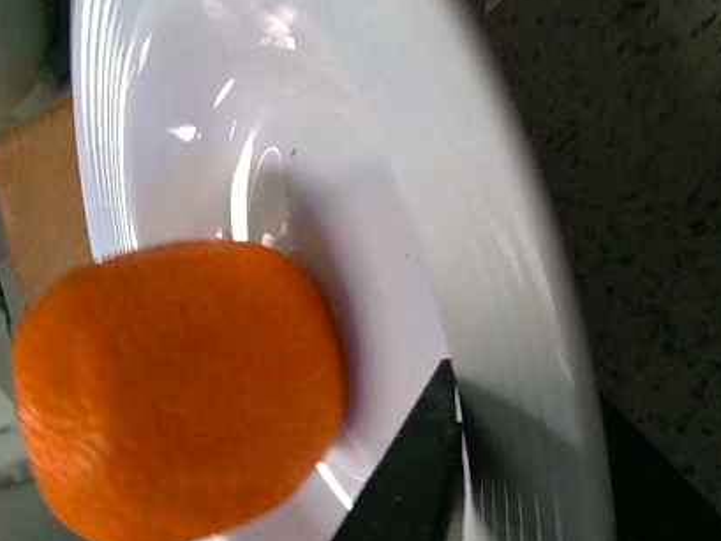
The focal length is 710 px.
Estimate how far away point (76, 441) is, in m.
0.125
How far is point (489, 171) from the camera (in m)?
0.070
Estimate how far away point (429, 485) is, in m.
0.071
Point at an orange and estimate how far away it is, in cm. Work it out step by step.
Position in the image: (180, 365)
Edges: (25, 440), (337, 341)
Span in pixels = sqrt((337 - 25)^2 + (440 - 341)^2) = 327 px
Physical span ≈ 6.3 cm
Depth = focal length * physical span / span in pixels = 710 * 6.3 / 327 = 13.7 cm
